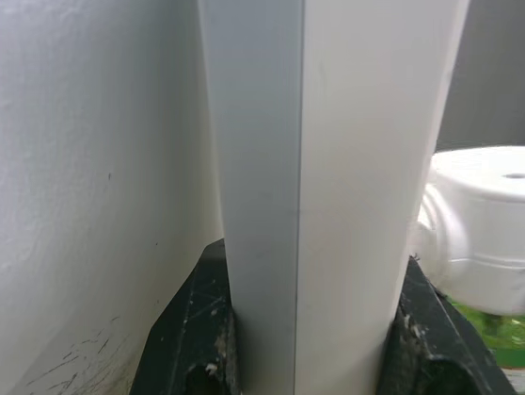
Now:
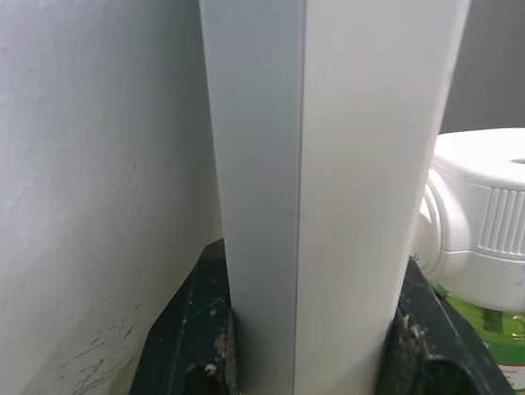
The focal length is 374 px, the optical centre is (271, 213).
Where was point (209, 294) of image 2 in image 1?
on the gripper
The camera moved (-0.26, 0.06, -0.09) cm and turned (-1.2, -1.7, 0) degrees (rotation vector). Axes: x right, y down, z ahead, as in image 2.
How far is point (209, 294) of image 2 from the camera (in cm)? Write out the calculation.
Same point in image 1: it moves with the camera, so can't triangulate
Depth ≈ 6.7 cm
